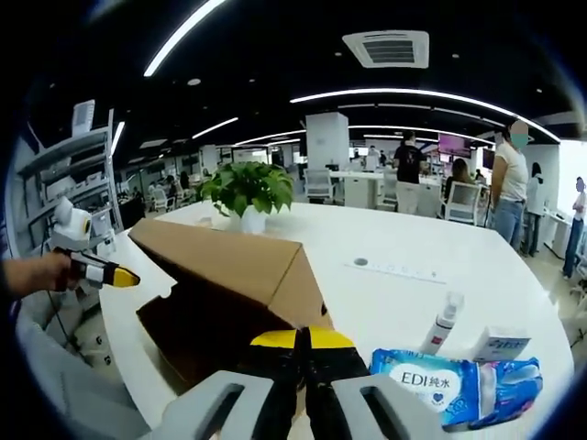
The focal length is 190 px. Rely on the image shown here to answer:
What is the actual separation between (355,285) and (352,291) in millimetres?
22

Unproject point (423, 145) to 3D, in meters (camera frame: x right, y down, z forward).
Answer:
(3.805, -2.835, 4.763)

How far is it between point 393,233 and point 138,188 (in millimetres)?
6540

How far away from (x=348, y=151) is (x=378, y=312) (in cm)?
586.2

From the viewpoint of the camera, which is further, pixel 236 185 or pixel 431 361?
pixel 236 185

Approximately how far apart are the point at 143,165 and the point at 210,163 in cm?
233.6

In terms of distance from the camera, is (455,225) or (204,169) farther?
(204,169)

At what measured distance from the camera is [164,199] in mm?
3978

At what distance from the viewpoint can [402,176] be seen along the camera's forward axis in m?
2.387

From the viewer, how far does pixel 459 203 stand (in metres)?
1.813

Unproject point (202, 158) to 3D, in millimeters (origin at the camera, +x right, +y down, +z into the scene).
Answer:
(-3264, -2538, 5416)

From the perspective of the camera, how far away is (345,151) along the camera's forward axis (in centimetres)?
533.5

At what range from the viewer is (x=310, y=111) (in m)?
4.872

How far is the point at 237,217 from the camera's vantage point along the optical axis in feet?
2.371

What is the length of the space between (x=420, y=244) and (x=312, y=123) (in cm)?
561.4

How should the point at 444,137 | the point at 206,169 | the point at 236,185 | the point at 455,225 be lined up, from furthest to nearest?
the point at 206,169
the point at 444,137
the point at 455,225
the point at 236,185

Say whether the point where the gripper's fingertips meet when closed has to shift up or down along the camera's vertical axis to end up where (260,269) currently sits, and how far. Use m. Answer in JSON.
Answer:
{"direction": "up", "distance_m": 0.038}

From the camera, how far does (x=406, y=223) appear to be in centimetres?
80.8

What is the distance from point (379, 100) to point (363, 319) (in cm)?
537.8

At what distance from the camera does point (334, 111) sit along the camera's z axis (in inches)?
187.27

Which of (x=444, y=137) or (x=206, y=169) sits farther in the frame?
(x=206, y=169)

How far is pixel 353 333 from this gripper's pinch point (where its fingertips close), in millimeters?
221

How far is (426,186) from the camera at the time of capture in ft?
7.819

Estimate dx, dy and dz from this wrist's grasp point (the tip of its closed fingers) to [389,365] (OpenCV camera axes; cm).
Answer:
(10.6, 11.8, 7.1)

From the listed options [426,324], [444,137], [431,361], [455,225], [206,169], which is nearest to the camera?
[431,361]

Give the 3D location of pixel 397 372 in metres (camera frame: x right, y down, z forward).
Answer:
(0.124, 0.178, 0.183)

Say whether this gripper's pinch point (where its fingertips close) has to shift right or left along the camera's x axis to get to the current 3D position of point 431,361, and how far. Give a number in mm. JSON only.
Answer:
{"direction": "right", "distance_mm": 168}
